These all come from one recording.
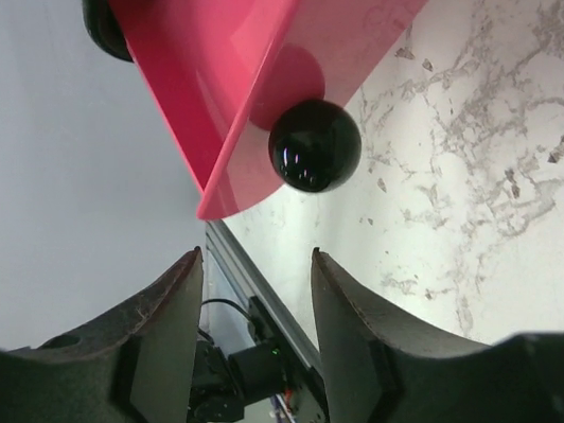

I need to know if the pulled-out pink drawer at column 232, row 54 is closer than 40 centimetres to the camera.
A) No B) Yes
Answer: B)
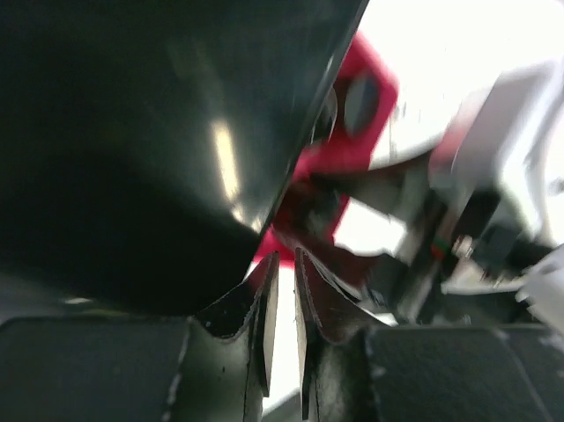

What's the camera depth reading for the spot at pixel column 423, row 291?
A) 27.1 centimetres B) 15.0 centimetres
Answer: B)
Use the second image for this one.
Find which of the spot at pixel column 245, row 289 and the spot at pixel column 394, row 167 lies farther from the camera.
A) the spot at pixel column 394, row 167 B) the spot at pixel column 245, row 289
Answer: A)
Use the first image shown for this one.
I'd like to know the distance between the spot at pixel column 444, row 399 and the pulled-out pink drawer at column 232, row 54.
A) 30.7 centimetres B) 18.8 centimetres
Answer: B)
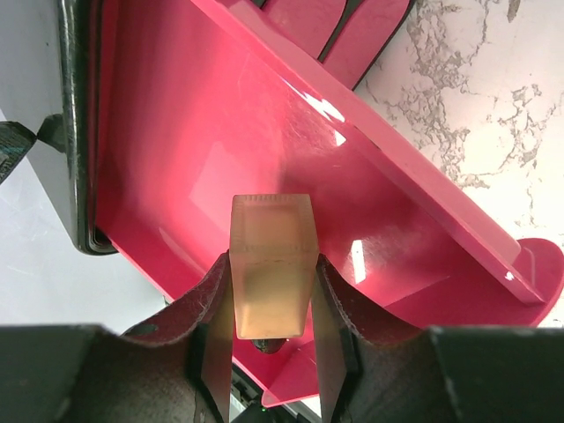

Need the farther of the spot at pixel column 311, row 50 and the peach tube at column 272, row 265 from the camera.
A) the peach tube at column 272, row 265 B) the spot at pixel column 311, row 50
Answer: B)
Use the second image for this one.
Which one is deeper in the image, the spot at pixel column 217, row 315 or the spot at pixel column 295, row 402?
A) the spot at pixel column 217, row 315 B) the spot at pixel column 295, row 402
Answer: B)
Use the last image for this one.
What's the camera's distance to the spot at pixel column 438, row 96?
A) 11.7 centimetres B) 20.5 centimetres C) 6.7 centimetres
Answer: B)
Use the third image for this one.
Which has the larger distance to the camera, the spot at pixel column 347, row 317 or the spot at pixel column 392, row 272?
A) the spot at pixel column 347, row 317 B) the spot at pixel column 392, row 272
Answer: B)
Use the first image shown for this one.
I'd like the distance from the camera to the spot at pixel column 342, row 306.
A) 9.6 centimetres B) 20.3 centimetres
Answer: A)
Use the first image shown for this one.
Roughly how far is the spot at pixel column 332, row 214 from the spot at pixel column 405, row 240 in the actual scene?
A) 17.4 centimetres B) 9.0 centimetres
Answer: B)
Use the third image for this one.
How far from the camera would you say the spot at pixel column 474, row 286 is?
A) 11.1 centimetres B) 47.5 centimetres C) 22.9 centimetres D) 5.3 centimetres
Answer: A)
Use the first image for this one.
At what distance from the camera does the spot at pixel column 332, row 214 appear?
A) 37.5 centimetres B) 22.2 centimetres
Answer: A)
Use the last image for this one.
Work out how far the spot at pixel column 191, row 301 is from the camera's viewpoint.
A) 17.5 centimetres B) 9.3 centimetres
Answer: B)
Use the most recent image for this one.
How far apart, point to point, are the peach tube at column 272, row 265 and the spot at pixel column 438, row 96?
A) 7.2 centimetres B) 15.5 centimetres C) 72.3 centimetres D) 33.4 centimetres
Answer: B)
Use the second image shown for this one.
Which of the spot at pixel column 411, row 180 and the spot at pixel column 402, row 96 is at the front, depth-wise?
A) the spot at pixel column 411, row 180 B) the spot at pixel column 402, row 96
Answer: A)
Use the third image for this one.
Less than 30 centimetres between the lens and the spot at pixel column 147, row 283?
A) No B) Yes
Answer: A)
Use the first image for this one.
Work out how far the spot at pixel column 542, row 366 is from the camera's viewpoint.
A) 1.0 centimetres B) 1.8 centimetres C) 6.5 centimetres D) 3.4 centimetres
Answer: D)
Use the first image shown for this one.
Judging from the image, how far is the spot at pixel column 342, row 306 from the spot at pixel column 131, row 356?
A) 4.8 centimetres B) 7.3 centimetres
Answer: A)
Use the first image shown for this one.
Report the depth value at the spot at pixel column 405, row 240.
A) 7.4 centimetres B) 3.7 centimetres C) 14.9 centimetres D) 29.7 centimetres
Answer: D)
